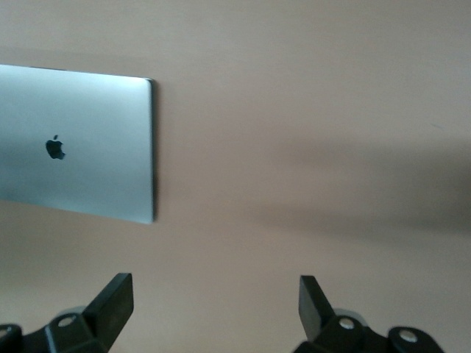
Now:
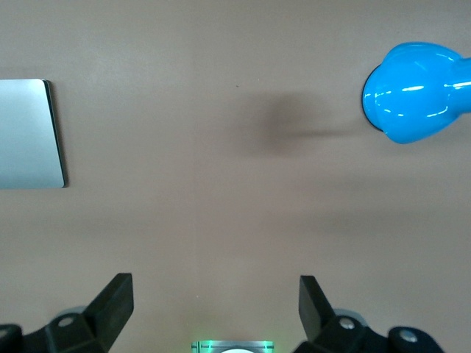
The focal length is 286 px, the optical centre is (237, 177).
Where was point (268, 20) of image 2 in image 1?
out of view
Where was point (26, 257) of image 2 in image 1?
[92, 289]
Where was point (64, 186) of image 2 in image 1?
[152, 221]
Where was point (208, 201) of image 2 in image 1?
[343, 274]
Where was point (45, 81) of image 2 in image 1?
[151, 81]
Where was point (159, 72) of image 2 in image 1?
[319, 87]
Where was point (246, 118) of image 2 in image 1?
[437, 173]
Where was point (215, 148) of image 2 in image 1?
[375, 209]
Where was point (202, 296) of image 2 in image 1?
out of view
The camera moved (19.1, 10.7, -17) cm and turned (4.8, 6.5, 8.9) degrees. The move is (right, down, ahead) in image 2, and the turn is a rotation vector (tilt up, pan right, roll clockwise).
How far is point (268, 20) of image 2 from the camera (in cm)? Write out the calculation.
Same point in image 1: out of view, so can't triangulate
Depth ≈ 51.5 cm
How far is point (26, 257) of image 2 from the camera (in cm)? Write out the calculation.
Same point in image 1: (92, 289)
Lens distortion: small
Corrected for the turn = (92, 289) rotated by (-4.8, -6.5, -8.9) degrees = (65, 353)
Disparity in y = 353 - 257 = 96 px
Pixels from centre = 353 - 177 = 176 px
Depth = (focal length · move down - pixels from centre · move ahead) / disparity = (286 · 10.7 - 176 · (-17)) / 96 = (3060.2 - (-2992)) / 96 = 6052.2 / 96 = 63.0 cm
